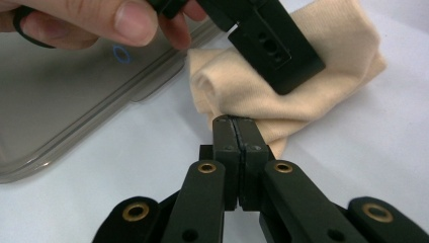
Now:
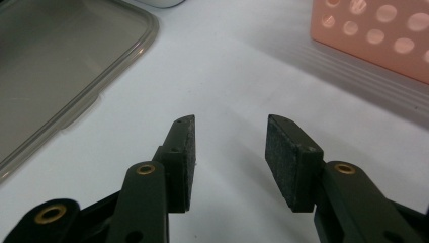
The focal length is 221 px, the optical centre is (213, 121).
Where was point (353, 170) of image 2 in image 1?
on the gripper
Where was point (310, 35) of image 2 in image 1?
out of view
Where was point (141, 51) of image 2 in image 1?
hidden
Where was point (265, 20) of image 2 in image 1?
out of view
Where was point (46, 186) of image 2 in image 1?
[116, 177]
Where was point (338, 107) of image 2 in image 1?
out of view
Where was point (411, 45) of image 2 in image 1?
out of view
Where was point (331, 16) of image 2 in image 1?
out of view
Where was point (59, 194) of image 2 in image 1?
[137, 192]
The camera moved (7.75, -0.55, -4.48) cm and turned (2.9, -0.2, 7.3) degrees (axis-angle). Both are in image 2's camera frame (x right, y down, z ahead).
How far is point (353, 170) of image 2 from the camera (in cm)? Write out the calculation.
Match in image 1: it moves with the camera, so can't triangulate
Depth by eye ≈ 6.7 cm
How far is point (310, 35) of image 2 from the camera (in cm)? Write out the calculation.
Match in image 1: out of view, so can't triangulate
Depth by eye ≈ 17.3 cm
